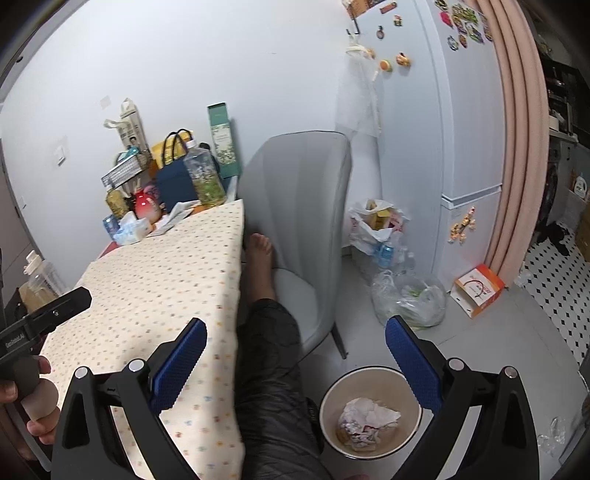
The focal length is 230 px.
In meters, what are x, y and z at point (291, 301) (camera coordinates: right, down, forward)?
(-0.011, 0.151, 0.702)

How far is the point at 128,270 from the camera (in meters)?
0.50

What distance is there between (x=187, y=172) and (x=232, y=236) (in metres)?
0.37

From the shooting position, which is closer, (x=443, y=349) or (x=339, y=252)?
(x=339, y=252)

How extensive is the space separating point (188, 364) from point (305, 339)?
0.54 m

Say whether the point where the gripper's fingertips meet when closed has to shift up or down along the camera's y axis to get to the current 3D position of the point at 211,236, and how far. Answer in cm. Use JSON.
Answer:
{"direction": "up", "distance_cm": 7.6}

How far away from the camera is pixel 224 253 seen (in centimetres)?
45.4

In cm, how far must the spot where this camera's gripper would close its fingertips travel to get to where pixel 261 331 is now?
42.4

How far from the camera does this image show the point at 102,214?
3.198 feet

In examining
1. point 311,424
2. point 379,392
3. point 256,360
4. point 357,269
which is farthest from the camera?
point 357,269

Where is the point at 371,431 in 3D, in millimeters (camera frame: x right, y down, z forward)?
(230, 530, 494)

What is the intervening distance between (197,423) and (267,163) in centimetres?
71.1

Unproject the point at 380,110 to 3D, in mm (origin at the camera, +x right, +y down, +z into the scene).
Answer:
(382, -637, 817)

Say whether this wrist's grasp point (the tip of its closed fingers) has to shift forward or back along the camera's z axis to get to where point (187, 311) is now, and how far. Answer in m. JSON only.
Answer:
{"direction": "forward", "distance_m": 0.203}

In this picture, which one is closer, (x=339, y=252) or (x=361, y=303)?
(x=339, y=252)

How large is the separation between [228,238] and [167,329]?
254mm

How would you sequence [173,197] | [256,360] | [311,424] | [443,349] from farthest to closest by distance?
[443,349] → [173,197] → [256,360] → [311,424]

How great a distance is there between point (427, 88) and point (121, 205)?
1325 millimetres

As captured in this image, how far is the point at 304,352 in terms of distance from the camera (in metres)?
0.58

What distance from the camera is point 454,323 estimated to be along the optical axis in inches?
34.66

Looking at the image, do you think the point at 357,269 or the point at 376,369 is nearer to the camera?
the point at 376,369

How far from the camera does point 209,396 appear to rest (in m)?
0.22

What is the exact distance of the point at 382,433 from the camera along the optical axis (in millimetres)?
476

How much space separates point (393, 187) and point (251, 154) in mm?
734

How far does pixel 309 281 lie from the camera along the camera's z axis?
75.1 cm

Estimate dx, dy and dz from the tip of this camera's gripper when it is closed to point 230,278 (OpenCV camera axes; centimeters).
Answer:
(-11.9, 0.9, 27.2)

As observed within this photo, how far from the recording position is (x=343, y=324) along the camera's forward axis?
1.08 meters
